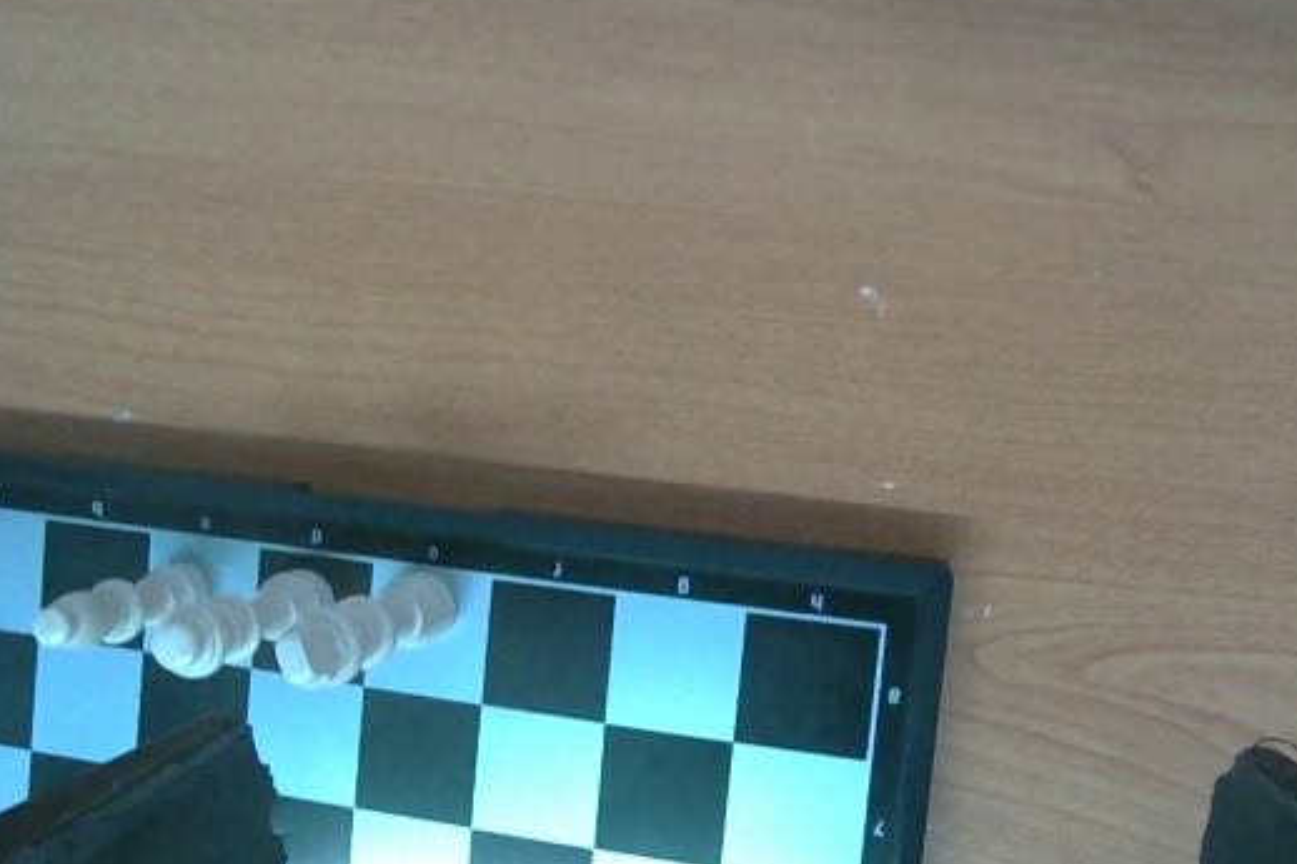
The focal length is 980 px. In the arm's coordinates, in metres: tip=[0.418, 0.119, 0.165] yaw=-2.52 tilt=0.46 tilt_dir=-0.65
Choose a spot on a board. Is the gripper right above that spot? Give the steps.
Board: pixel (619, 812)
Going straight down, the gripper lands at: (830, 582)
Gap right in the picture ≈ -0.051 m
Gap up in the picture ≈ -0.057 m
Picture right, in the arm's axes = (cos(yaw), sin(yaw)) = (cos(-2.52), sin(-2.52)) = (-0.813, -0.582)
Picture up, in the arm's axes = (-sin(yaw), cos(yaw)) = (0.582, -0.813)
Move = gap right · picture right + gap up · picture up = -0.051 · (-0.813, -0.582) + (-0.057) · (0.582, -0.813) = (0.008, 0.076) m
Target = tip + move = (0.418, 0.119) + (0.008, 0.076) = (0.426, 0.195) m
Length of the move = √(0.008² + 0.076²) = 0.076 m
Lined up (within 0.02 m)? 0.076 ≥ 0.02, so no
